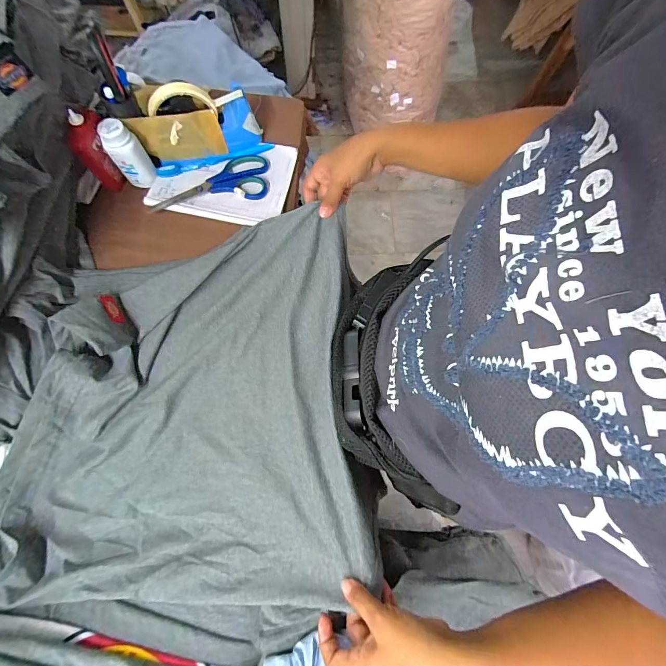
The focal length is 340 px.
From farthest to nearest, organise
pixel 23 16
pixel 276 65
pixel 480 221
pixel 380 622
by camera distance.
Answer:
pixel 276 65 > pixel 23 16 > pixel 380 622 > pixel 480 221

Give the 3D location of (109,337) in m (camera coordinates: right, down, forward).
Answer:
(-0.277, 0.004, 0.423)

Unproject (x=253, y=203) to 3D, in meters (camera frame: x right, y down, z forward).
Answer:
(-0.123, -0.203, 0.520)

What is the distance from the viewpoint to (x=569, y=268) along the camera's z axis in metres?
0.157

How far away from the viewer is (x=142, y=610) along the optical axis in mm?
388

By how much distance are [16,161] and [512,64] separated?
2045mm

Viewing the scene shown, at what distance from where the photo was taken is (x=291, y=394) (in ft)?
1.466

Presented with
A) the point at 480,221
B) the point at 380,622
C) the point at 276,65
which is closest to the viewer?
the point at 480,221

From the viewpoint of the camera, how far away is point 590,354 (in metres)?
0.148

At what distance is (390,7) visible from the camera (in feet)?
3.153

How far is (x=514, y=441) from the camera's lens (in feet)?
0.571

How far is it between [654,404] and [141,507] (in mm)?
501

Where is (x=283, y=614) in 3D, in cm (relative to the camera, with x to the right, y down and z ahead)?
(-5.5, 30.9, 38.2)

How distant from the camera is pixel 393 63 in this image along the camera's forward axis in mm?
1113

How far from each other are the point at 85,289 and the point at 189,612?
422 mm

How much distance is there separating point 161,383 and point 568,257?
46.7cm

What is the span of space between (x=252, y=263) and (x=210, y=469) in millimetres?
280

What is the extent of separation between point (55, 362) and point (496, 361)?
0.484 metres

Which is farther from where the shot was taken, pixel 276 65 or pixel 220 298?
pixel 276 65

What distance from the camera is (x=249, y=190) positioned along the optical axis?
1.716ft

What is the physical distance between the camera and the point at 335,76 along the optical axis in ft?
5.232

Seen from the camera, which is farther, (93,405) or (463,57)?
(463,57)

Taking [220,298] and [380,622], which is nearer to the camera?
[380,622]
